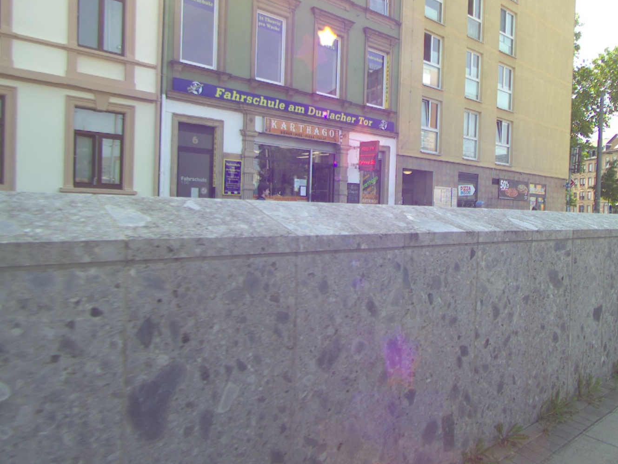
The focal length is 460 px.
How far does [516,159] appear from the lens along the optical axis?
911 inches

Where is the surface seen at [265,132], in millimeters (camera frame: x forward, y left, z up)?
(14739, 1352, 3043)

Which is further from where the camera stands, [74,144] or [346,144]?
[346,144]

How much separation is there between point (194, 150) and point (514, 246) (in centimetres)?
1187

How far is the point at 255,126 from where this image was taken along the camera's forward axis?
46.6 feet

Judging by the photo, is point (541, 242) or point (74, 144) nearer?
point (541, 242)

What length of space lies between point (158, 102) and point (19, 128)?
3.17 metres

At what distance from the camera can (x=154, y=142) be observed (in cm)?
1251

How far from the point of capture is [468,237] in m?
2.40

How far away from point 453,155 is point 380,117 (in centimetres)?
460

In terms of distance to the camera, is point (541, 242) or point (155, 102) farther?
point (155, 102)

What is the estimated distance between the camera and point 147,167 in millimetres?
12506

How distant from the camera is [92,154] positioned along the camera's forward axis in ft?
39.3

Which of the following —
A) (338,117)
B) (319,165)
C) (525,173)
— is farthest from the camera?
(525,173)

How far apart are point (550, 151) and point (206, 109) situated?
20584mm

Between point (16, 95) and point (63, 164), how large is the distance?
167cm

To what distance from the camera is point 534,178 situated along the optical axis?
24442 millimetres

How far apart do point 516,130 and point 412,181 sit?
696 cm

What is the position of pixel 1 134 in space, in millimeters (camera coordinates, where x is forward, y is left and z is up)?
(10780, 6824, 2110)

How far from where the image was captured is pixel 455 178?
799 inches

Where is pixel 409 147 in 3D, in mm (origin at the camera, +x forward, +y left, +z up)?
(18236, -4074, 3262)

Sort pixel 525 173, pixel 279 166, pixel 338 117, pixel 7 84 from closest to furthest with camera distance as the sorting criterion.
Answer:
pixel 7 84 < pixel 338 117 < pixel 279 166 < pixel 525 173

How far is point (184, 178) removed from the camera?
13282 mm
